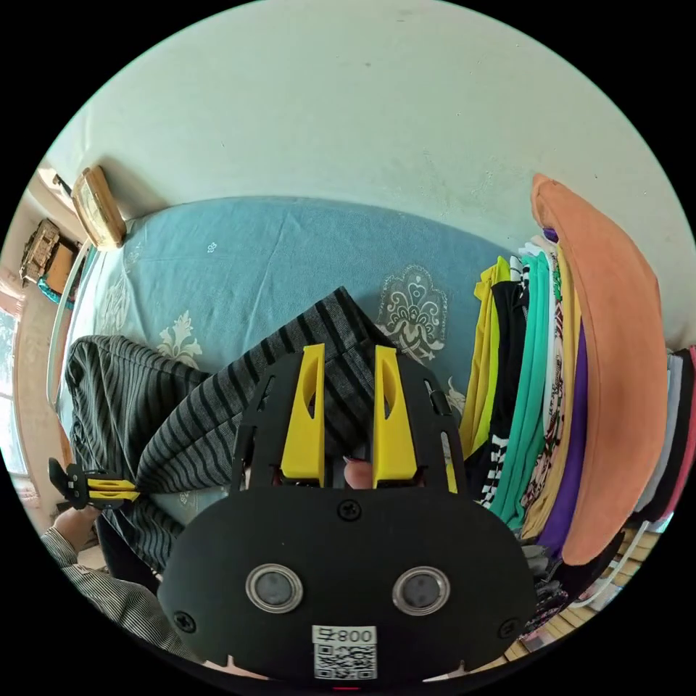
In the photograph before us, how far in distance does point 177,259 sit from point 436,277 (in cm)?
43.2

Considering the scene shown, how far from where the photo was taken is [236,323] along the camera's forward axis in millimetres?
239

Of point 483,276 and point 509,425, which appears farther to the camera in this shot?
point 483,276

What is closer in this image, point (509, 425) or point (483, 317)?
point (509, 425)

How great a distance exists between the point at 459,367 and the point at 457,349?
21 millimetres

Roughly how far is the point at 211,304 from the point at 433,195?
0.35 metres

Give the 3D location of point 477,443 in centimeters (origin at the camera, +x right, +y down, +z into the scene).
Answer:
(14.1, 9.8, 18.9)

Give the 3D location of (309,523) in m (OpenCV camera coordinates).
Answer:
(-0.011, 0.043, 0.041)

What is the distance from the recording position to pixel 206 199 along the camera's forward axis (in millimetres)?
285

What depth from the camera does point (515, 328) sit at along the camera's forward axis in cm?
16.3

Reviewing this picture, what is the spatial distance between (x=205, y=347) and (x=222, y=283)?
3.71 inches

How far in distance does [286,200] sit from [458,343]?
0.34 metres

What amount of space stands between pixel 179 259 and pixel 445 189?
1.452 ft

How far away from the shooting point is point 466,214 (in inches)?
8.81

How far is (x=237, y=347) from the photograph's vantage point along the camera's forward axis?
0.23 m

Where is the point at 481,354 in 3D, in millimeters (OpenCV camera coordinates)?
(157, -1, 214)

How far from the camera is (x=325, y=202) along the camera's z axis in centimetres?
26.2

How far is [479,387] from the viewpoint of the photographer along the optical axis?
0.681 feet

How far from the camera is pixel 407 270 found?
0.24m

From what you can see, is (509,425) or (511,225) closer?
(509,425)

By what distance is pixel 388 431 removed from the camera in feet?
0.23
